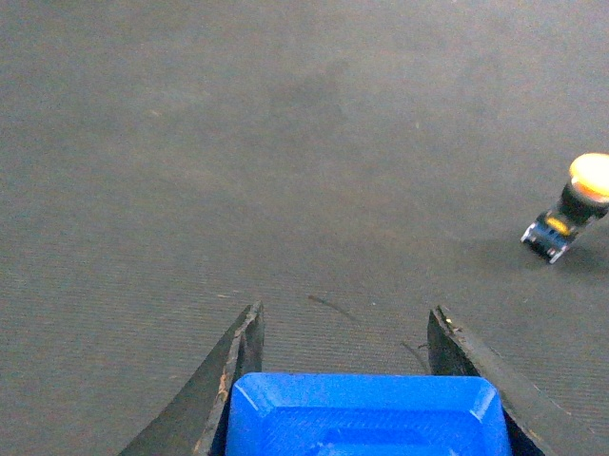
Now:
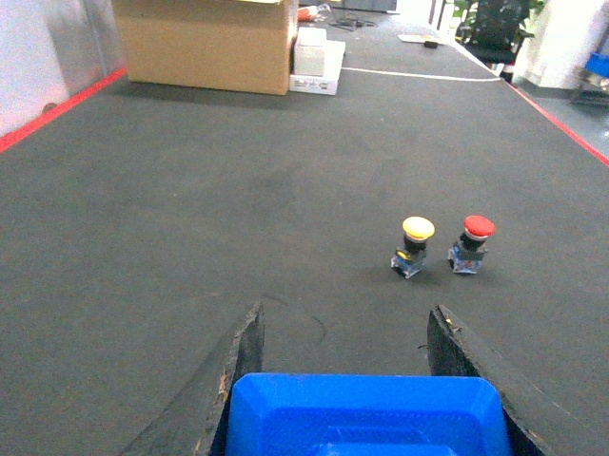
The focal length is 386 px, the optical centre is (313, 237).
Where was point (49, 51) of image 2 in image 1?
out of view
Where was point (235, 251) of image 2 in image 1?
[255, 210]
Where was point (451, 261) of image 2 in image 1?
out of view
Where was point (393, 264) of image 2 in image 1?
[526, 236]
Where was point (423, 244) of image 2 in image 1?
[604, 209]
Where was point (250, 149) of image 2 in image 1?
[270, 41]
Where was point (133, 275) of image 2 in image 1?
[83, 258]
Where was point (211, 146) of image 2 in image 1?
[213, 37]
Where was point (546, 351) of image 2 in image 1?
out of view
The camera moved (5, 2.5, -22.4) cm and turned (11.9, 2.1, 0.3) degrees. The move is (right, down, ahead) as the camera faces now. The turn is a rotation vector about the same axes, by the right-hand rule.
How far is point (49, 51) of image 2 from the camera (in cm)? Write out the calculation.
Match in image 1: out of view, so can't triangulate
Depth ≈ 91.0 cm
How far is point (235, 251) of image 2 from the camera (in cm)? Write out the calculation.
Match in image 1: (255, 210)
Lens distortion: small
Without the rotation = (255, 210) rotated by (-11.9, -2.1, -0.3) degrees = (240, 291)
Shift in y = 291 - 251 = 40 px
Pixels from centre = 291 - 237 = 54 px
Depth = (focal length × move down - pixels from centre × move ahead) / shift = (386 × 2.5 - 54 × (-22.4)) / 40 = (965 - (-1209.6)) / 40 = 2174.6 / 40 = 54.4 cm
